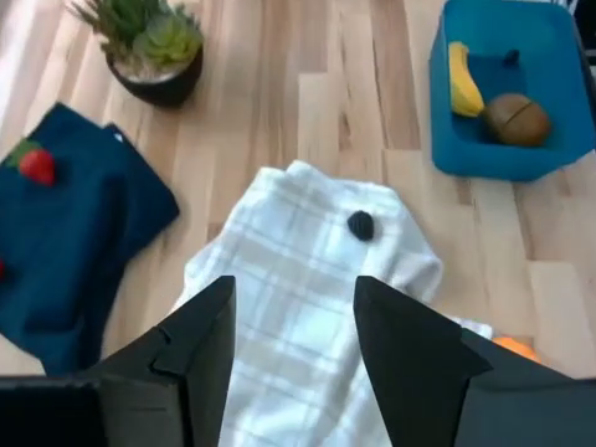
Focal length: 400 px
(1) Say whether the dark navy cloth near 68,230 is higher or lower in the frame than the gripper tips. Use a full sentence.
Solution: In the frame, the dark navy cloth near 68,230 appears higher than the gripper tips.
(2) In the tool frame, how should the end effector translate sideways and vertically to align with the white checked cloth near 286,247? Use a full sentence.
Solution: To center the white checked cloth near 286,247 on the tool axis, the gripper moves 0.8 centimetres right and 8.8 centimetres down.
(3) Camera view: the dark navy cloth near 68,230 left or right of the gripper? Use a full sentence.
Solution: To line up with the dark navy cloth near 68,230, the gripper must shift left.
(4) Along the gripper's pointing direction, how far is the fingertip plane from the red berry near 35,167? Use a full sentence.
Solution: The approach-axis offset between the TCP and the red berry near 35,167 is 29.9 centimetres.
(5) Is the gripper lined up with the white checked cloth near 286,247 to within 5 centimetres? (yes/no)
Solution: No
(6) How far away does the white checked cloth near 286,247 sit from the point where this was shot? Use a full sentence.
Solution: In camera coordinates, the white checked cloth near 286,247 has a depth of 36.9 centimetres.
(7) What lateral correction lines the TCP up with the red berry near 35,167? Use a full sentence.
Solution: To line the gripper up with the red berry near 35,167, it needs to move 24.2 centimetres left.
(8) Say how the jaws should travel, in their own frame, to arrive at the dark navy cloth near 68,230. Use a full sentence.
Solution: The hand-frame displacement from the fingertips to the dark navy cloth near 68,230 is 19.5 centimetres left, 7.5 centimetres down and 25.4 centimetres forward.
